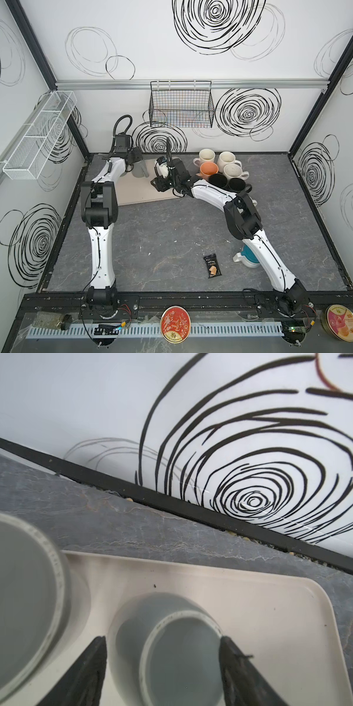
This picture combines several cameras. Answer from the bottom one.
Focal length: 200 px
In this wrist-cam shot, is the cream tray at pixel (264, 603) on the left or the right side of the fingers? -> right
What is the two-direction offset between the gripper axis and the grey mug at pixel (175, 661)? -> 0.8 cm to the right, 1.4 cm down
How far in front of the tool tip does the cream tray at pixel (264, 603) sit along the approach axis, ignoring sideways offset? -> roughly 11.4 cm
